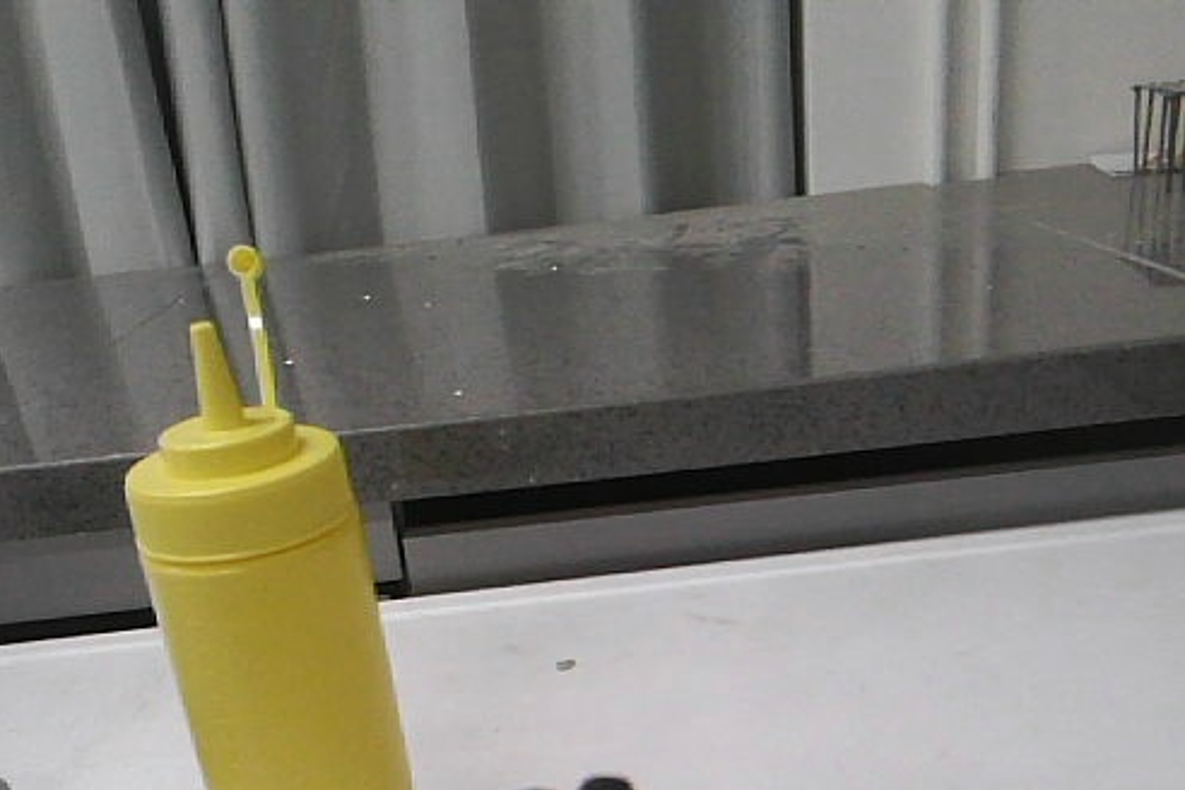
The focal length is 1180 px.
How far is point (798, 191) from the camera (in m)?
1.134
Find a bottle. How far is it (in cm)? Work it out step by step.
Position in the image: (246, 519)
Opposite edges: (175, 668), (377, 613)
Size in pixels = sqrt((377 - 175)^2 + (668 - 613)^2) = 209 px
True size: about 5.8 cm
Depth = focal length * true size / size in pixels = 1180 * 5.8 / 209 = 32.7 cm
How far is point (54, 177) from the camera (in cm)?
114.6
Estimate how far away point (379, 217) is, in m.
1.191
